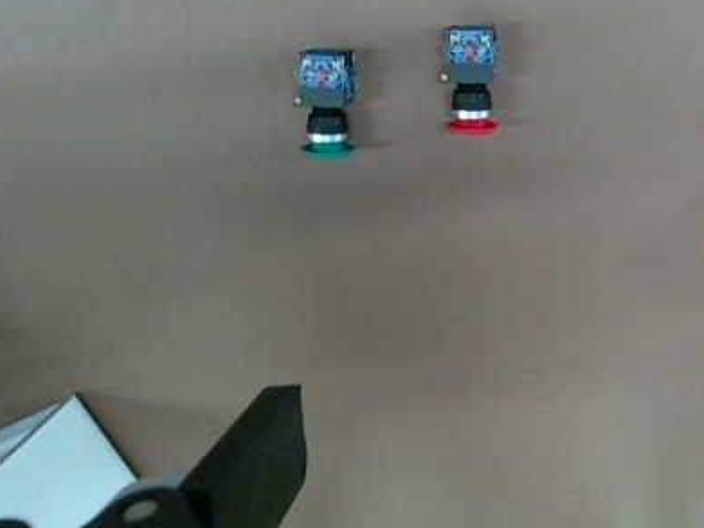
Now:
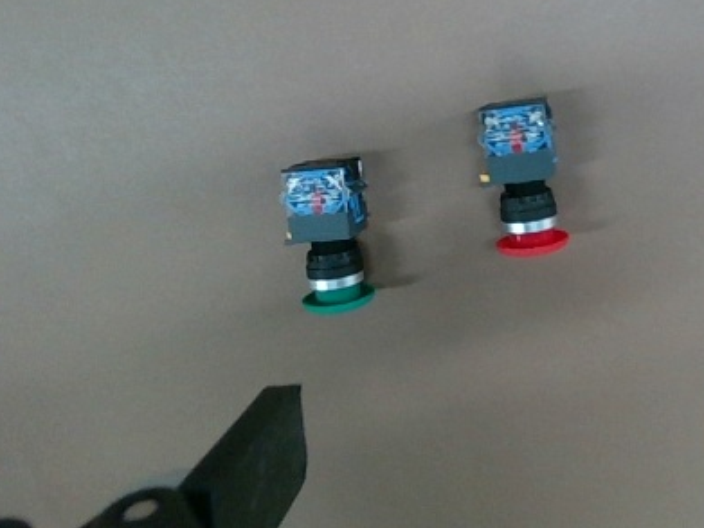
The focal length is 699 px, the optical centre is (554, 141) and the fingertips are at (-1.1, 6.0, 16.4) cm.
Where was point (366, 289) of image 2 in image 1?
[348, 146]
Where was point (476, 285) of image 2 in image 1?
[426, 154]
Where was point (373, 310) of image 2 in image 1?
[351, 163]
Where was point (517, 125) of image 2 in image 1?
[472, 43]
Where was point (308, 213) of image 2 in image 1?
[314, 86]
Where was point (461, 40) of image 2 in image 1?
out of view
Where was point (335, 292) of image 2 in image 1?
[326, 145]
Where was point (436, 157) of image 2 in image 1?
[411, 58]
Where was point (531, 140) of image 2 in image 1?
[480, 55]
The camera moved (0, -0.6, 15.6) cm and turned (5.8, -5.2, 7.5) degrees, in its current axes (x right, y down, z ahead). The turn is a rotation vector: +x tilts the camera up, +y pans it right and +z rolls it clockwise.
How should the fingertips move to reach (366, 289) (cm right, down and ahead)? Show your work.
Same point in image 1: (348, 146)
Lens distortion: small
Corrected for the turn = (348, 146) rotated by (-5.8, 5.2, -7.5) degrees = (421, 238)
Shift in x = 421 - 366 = 55 px
Pixels from centre = 421 - 554 = -133 px
Depth = (focal length · move right - pixels from centre · move ahead) / shift = (699 · 0 - (-133) · 15.6) / 55 = (0 - (-2074.8)) / 55 = 2074.8 / 55 = 37.7 cm
Right of the camera = (x - centre x) · depth / focal length = (366 - 554) · 37.7 / 699 = -10.1 cm
Down from the camera = (y - centre y) · depth / focal length = (289 - 141) · 37.7 / 699 = 8.0 cm
Offset = (right, down, depth) - fingertips = (-10.1, 8.0, 37.7) - (-1.1, 6.0, 16.4) = (-9.0, 2.0, 21.3) cm
Between the fingers? no
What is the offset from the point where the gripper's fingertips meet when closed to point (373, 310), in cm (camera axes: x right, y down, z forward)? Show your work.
Same point in image 1: (351, 163)
Lens distortion: small
Corrected for the turn = (351, 163) rotated by (-5.8, 5.2, -7.5) degrees = (426, 255)
Shift in y = 255 - 310 = -55 px
Pixels from centre = 255 - 141 = 114 px
Depth = (focal length · move down - pixels from centre · move ahead) / shift = (699 · (-0.6) - 114 · 15.6) / (-55) = (-419.4 - 1778.4) / (-55) = -2197.8 / (-55) = 40.0 cm
Right of the camera = (x - centre x) · depth / focal length = (373 - 554) · 40.0 / 699 = -10.4 cm
Down from the camera = (y - centre y) · depth / focal length = (310 - 141) · 40.0 / 699 = 9.7 cm
Offset = (right, down, depth) - fingertips = (-10.4, 9.7, 40.0) - (-1.1, 6.0, 16.4) = (-9.3, 3.7, 23.6) cm
Between the fingers? no
